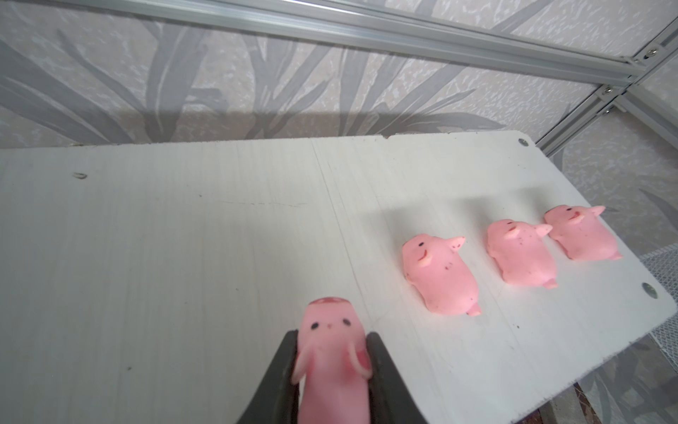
Range to the top board @ (183, 228)? Round it. ~13 cm
depth from camera for pixel (230, 123)
Round it. ~35 cm
Does pixel (569, 288) sit beyond the 14 cm mark from the camera? Write 1 for yes and 0 for no. 1
Say how far pixel (230, 123) is from pixel (569, 288). Round it. ~41 cm
In terms of distance from the camera, does pixel (602, 117) exceed pixel (396, 237)? Write 1 for yes and 0 for no. 1
What's the depth of pixel (387, 108) in this frame? Round it. ~40 cm
Does pixel (528, 169) appear deeper in the image than pixel (379, 321)? Write 1 for yes and 0 for no. 1
